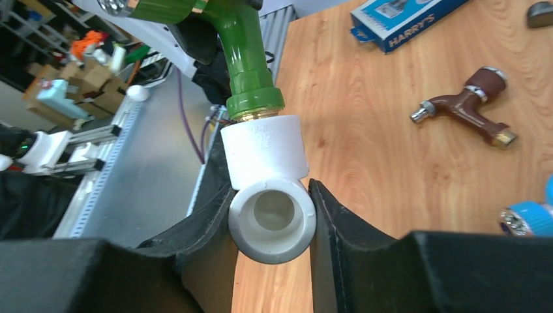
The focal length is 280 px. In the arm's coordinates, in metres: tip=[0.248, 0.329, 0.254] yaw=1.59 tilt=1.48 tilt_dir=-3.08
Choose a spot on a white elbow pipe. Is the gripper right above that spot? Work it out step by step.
White elbow pipe: at (267, 169)
Where the gripper would land: (262, 188)
Offset right in the image ~ 0.017 m
Offset up in the image ~ -0.007 m (as if seen from straight overhead; perspective puts the point's pixel above the landing spot)
Image right, in the arm's axes = (cos(yaw), sin(yaw)) = (cos(1.59), sin(1.59)) = (-0.019, 1.000)
Image up, in the arm's axes = (-sin(yaw), cos(yaw)) = (-1.000, -0.019)
Move = offset right * image right + offset up * image up = 0.017 * (-0.019, 1.000) + (-0.007) * (-1.000, -0.019) = (0.007, 0.017) m
Goal = tip + move = (0.248, 0.329) + (0.007, 0.017) = (0.255, 0.346) m
Length of the move = sqrt(0.007**2 + 0.017**2) = 0.018 m
Lined up (within 0.02 m)? 0.018 < 0.02, so yes
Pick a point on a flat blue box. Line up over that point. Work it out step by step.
Flat blue box: at (404, 19)
Where the gripper would land: (262, 188)
Offset right in the image ~ 0.140 m
Offset up in the image ~ 0.357 m
Image right, in the arm's axes = (cos(yaw), sin(yaw)) = (cos(1.59), sin(1.59)) = (-0.019, 1.000)
Image up, in the arm's axes = (-sin(yaw), cos(yaw)) = (-1.000, -0.019)
Move = offset right * image right + offset up * image up = 0.140 * (-0.019, 1.000) + 0.357 * (-1.000, -0.019) = (-0.360, 0.133) m
Goal = tip + move = (0.248, 0.329) + (-0.360, 0.133) = (-0.112, 0.462) m
Length of the move = sqrt((-0.360)**2 + 0.133**2) = 0.384 m
Already lined up (within 0.02 m)? 0.384 >= 0.02, so no
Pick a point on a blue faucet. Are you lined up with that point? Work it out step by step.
Blue faucet: at (529, 216)
Where the gripper would land: (262, 188)
Offset right in the image ~ 0.163 m
Offset up in the image ~ 0.025 m (as if seen from straight overhead; perspective puts the point's pixel below the landing spot)
Image right, in the arm's axes = (cos(yaw), sin(yaw)) = (cos(1.59), sin(1.59)) = (-0.019, 1.000)
Image up, in the arm's axes = (-sin(yaw), cos(yaw)) = (-1.000, -0.019)
Move = offset right * image right + offset up * image up = 0.163 * (-0.019, 1.000) + 0.025 * (-1.000, -0.019) = (-0.028, 0.163) m
Goal = tip + move = (0.248, 0.329) + (-0.028, 0.163) = (0.220, 0.492) m
Length of the move = sqrt((-0.028)**2 + 0.163**2) = 0.165 m
Lined up (within 0.02 m)? 0.165 >= 0.02, so no
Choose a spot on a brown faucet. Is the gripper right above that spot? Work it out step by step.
Brown faucet: at (469, 104)
Where the gripper would land: (262, 188)
Offset right in the image ~ 0.166 m
Offset up in the image ~ 0.170 m
Image right, in the arm's axes = (cos(yaw), sin(yaw)) = (cos(1.59), sin(1.59)) = (-0.019, 1.000)
Image up, in the arm's axes = (-sin(yaw), cos(yaw)) = (-1.000, -0.019)
Move = offset right * image right + offset up * image up = 0.166 * (-0.019, 1.000) + 0.170 * (-1.000, -0.019) = (-0.173, 0.163) m
Goal = tip + move = (0.248, 0.329) + (-0.173, 0.163) = (0.075, 0.492) m
Length of the move = sqrt((-0.173)**2 + 0.163**2) = 0.238 m
Lined up (within 0.02 m)? 0.238 >= 0.02, so no
